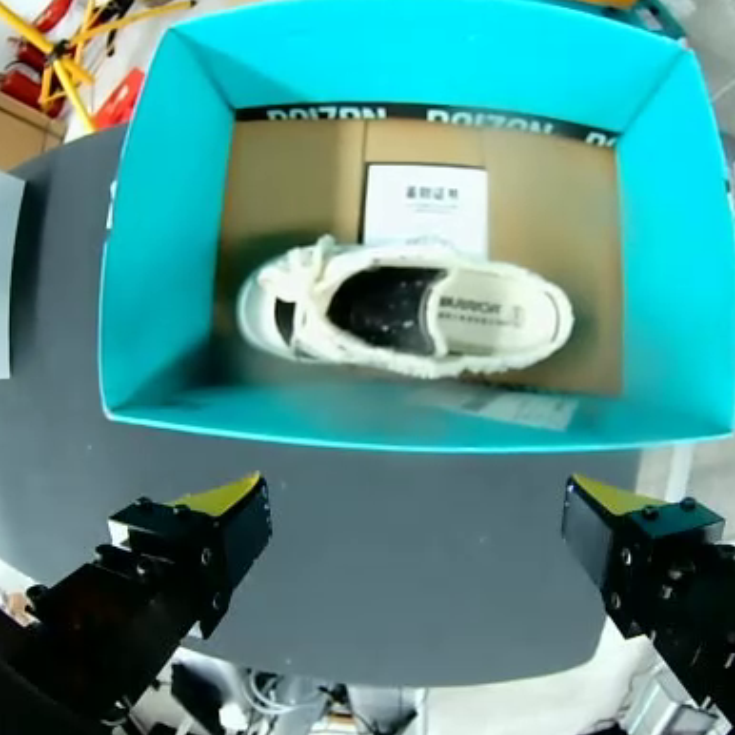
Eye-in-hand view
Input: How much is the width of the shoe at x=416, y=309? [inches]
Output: roughly 3.4 in
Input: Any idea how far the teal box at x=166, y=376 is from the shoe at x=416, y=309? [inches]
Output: ~7.8 in
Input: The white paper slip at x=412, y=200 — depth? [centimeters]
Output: The camera is 34.6 cm from the white paper slip at x=412, y=200.
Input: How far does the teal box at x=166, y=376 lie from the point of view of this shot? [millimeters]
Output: The camera is 264 mm from the teal box at x=166, y=376.
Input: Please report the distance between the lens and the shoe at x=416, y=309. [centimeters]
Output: Depth: 25.7 cm.
